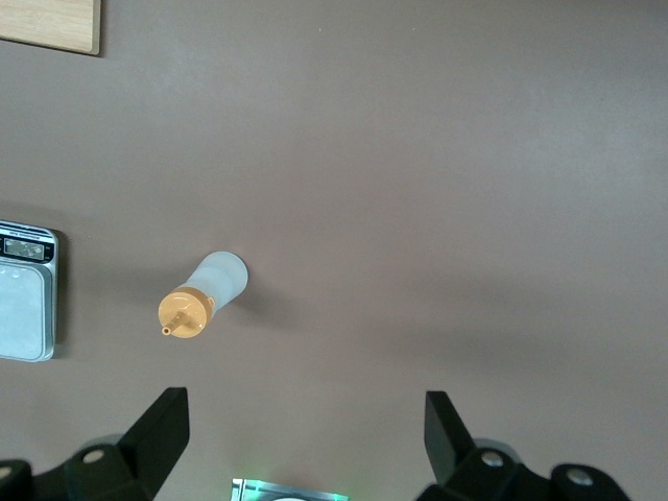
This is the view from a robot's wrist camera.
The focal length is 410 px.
<question>Is 200 millimeters more than the distance from the fingertips to the bottle near x=219, y=279?</question>
<answer>no</answer>
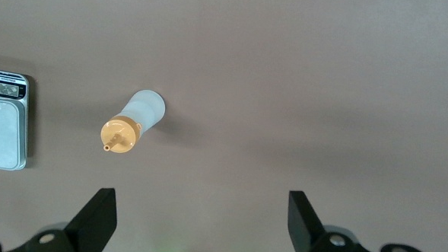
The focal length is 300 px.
<question>Is 460 millimeters more than the distance from the fingertips to the bottle near x=143, y=111?</question>
<answer>yes</answer>
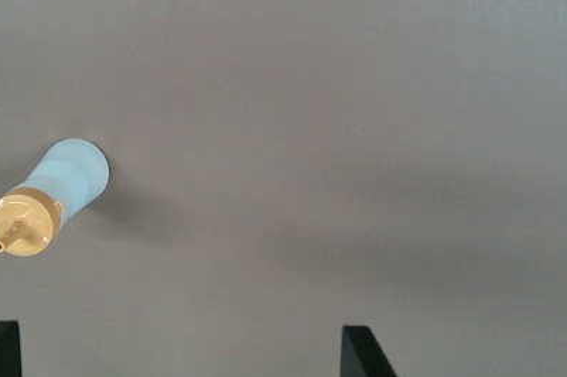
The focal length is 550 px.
<question>Is 500 millimeters more than the distance from the fingertips to the bottle near x=68, y=178?</question>
<answer>yes</answer>
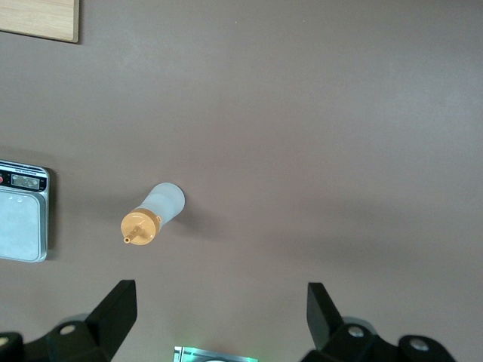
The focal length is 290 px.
<question>Is 200 millimeters more than the distance from the fingertips to the bottle near x=163, y=204?</question>
<answer>no</answer>
